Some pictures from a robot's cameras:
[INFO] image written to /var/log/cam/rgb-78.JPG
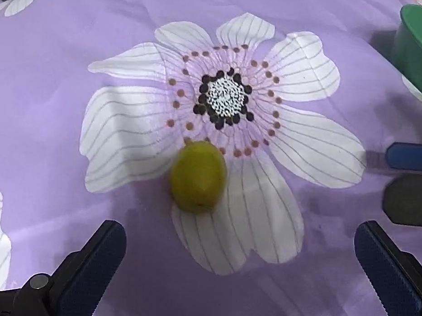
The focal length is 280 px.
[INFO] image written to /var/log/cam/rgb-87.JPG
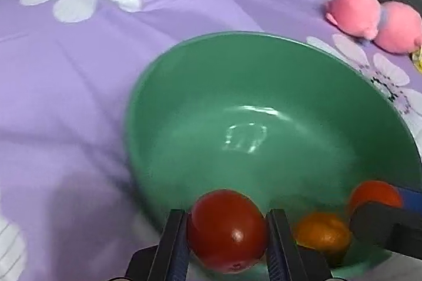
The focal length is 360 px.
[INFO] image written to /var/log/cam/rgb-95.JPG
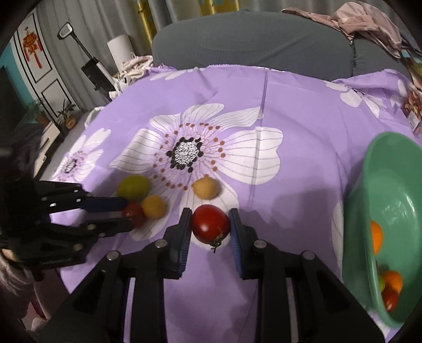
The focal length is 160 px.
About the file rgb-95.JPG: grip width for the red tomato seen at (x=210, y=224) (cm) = 2.9
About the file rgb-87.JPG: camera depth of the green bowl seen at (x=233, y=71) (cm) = 30.3
